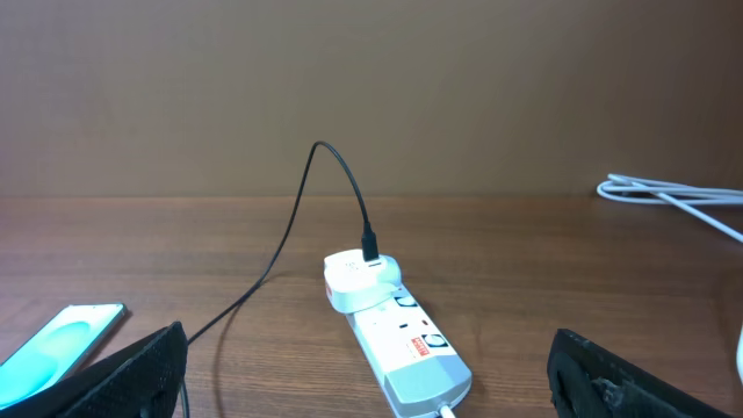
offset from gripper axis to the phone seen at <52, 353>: 11 inches left, 7 inches down.
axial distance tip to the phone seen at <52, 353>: 7 inches.
